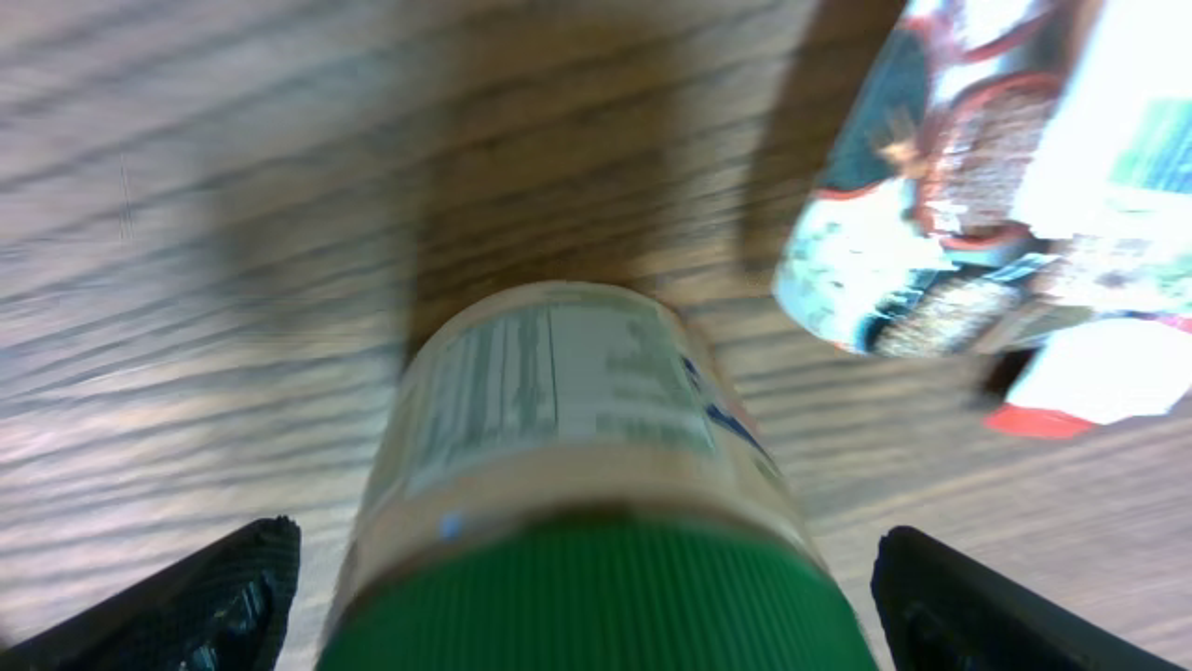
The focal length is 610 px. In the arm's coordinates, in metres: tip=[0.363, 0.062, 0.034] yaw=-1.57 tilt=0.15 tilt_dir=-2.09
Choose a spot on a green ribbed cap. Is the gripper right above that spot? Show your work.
Green ribbed cap: at (589, 595)
Going straight down, the gripper lands at: (568, 409)
Offset right in the picture ≈ -0.004 m
Offset up in the picture ≈ 0.029 m, ignoring height (the point only appears below the landing spot because of the viewpoint)
Picture right, in the arm's axes = (cos(yaw), sin(yaw)) = (cos(-1.57), sin(-1.57)) = (0.001, -1.000)
Picture up, in the arm's axes = (-sin(yaw), cos(yaw)) = (1.000, 0.001)
Move = offset right · picture right + offset up · picture up = -0.004 · (0.001, -1.000) + 0.029 · (1.000, 0.001) = (0.029, 0.004) m
Target = tip + move = (0.363, 0.062) + (0.029, 0.004) = (0.392, 0.066) m
Distance to move = √(0.029² + 0.004²) = 0.029 m
Lined up (within 0.02 m)? 0.029 ≥ 0.02, so no
